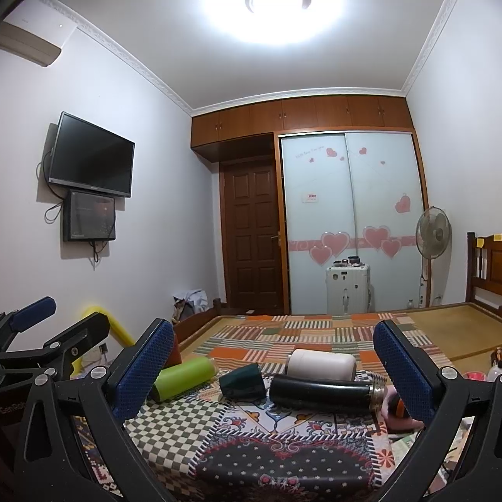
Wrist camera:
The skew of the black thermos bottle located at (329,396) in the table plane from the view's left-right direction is 27 deg.
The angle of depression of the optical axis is 1 deg.
